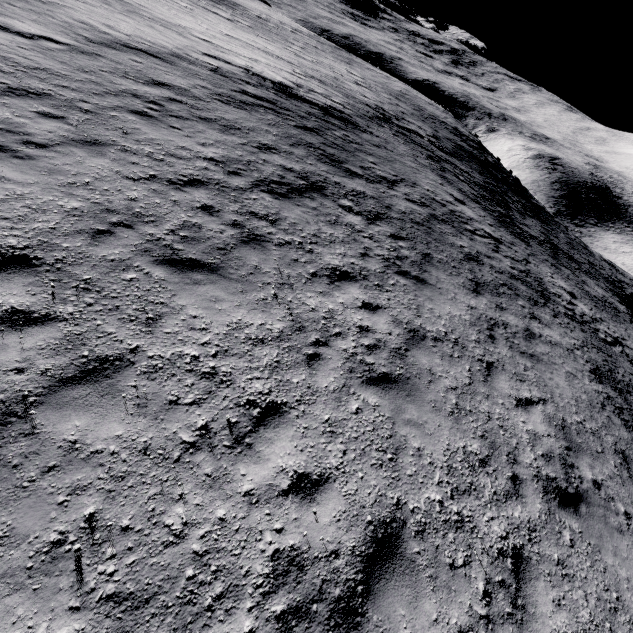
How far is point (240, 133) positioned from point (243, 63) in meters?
9.10

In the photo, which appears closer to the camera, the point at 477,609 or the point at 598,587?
the point at 477,609

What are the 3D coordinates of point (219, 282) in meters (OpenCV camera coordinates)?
(-1.75, -0.61, 5.76)

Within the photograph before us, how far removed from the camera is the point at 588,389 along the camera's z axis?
964 centimetres

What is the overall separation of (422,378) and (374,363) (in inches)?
43.2

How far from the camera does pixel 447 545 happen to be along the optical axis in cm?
425

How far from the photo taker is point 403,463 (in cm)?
480

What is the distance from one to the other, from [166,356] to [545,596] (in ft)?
20.2

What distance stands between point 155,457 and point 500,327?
371 inches

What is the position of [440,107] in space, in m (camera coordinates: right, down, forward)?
(14.32, -24.12, 37.05)

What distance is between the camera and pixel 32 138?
6298 mm

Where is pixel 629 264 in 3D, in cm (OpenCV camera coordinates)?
(6252, -1037, 6421)

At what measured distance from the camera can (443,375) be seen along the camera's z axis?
21.8 feet

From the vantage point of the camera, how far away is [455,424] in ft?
19.2

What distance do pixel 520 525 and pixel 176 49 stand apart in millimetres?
19270

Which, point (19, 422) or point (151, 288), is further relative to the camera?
point (151, 288)

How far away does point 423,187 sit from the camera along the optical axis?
51.5 feet

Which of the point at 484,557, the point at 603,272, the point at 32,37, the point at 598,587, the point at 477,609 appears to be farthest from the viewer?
the point at 603,272

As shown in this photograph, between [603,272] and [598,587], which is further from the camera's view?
[603,272]

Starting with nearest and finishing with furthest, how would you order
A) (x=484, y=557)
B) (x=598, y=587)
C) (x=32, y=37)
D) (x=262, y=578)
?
(x=262, y=578) < (x=484, y=557) < (x=598, y=587) < (x=32, y=37)

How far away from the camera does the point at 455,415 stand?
602cm

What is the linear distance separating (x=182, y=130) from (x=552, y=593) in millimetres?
12313

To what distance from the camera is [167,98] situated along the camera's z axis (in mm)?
9960
